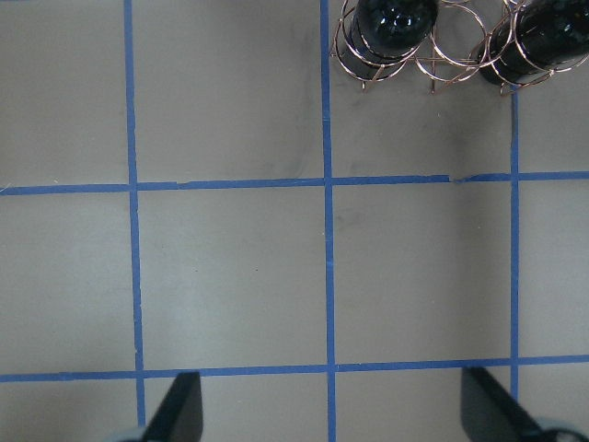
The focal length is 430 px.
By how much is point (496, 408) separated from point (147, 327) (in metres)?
0.498

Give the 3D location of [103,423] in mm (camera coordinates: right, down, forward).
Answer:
(-254, 264, 546)

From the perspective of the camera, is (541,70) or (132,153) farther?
(132,153)

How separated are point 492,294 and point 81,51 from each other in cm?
60.2

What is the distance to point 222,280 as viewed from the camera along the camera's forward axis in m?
0.540

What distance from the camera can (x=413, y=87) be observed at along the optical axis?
0.533 metres

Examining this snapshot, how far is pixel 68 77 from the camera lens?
0.524 m

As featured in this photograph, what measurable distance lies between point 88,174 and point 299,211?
267 millimetres

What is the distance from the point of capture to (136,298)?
0.539 meters

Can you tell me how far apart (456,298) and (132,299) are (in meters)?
0.413

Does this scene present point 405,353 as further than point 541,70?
Yes

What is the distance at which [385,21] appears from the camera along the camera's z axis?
1.183 feet

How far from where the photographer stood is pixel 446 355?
0.551 metres

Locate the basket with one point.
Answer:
(433, 55)

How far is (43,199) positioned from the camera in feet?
1.741

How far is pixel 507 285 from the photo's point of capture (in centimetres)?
54.8

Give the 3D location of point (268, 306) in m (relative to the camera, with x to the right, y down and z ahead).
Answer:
(-0.041, 0.112, 0.543)

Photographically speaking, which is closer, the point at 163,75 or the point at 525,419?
the point at 525,419
